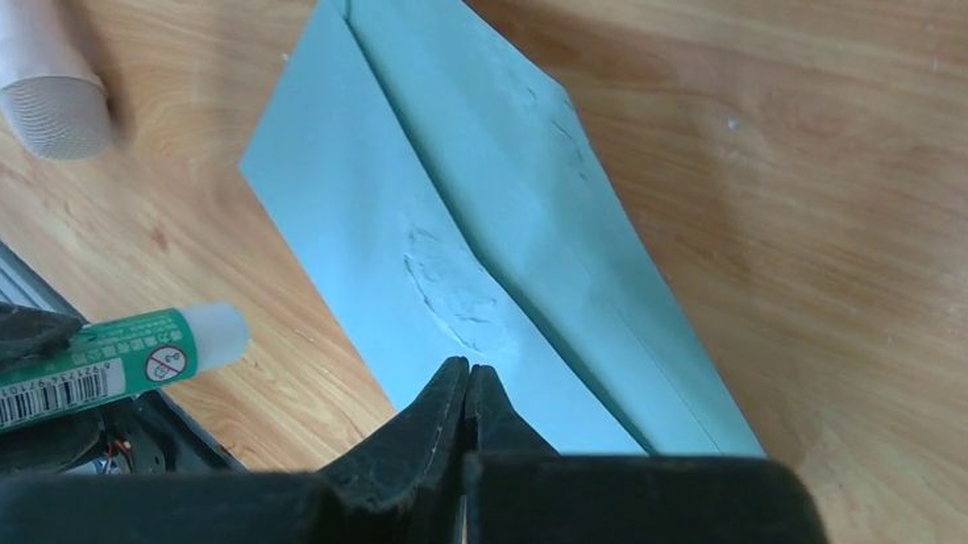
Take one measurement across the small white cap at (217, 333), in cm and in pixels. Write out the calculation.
True size: about 1.7 cm
Endpoints: (209, 305), (227, 364)
Size in the image = sqrt((227 - 209)^2 + (364 - 305)^2) = 62 px
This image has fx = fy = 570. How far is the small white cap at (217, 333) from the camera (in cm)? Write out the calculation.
Distance = focal length * true size / size in the image = 570 * 1.7 / 62 = 15.6 cm
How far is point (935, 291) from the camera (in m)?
0.12
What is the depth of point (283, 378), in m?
0.29
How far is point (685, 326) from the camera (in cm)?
15.6
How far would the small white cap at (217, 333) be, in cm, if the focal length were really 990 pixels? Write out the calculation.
Distance = focal length * true size / size in the image = 990 * 1.7 / 62 = 27.1 cm
